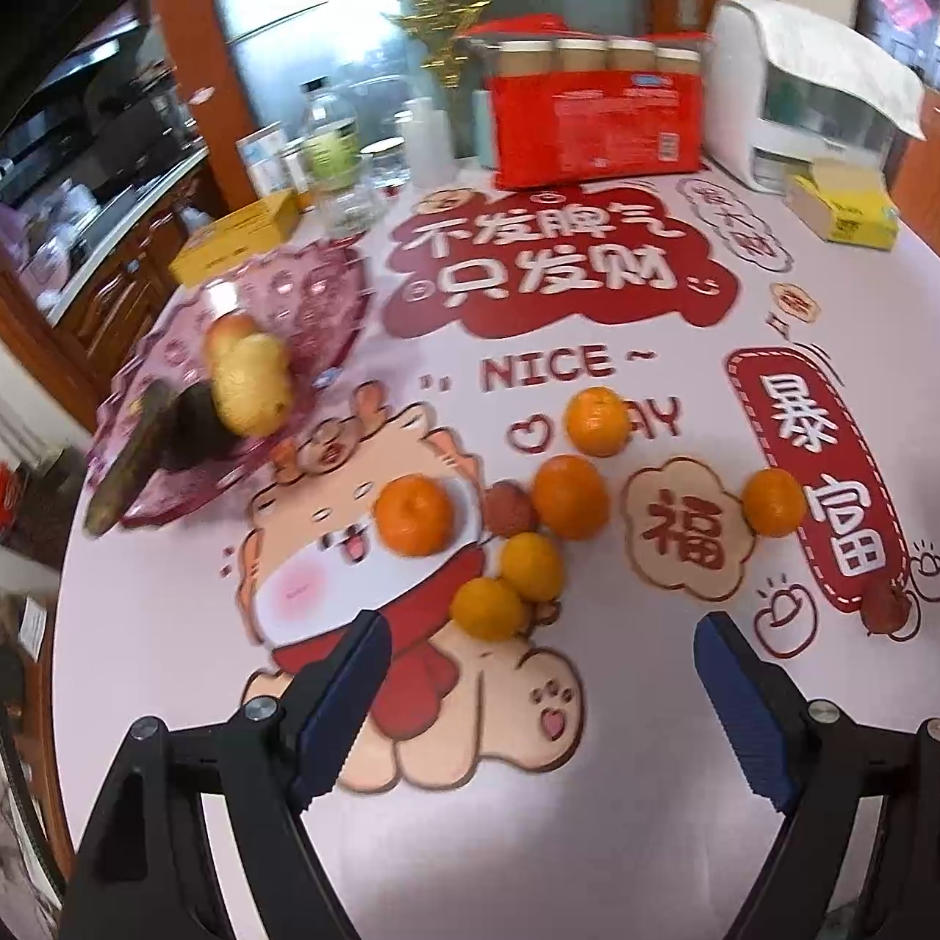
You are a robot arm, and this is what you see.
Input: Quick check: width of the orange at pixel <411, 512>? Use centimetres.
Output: about 4.2 centimetres
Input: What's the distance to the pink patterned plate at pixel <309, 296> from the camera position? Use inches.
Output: about 12.7 inches
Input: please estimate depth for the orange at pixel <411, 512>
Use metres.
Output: about 0.226 metres
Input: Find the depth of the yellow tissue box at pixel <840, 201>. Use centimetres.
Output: about 36.3 centimetres
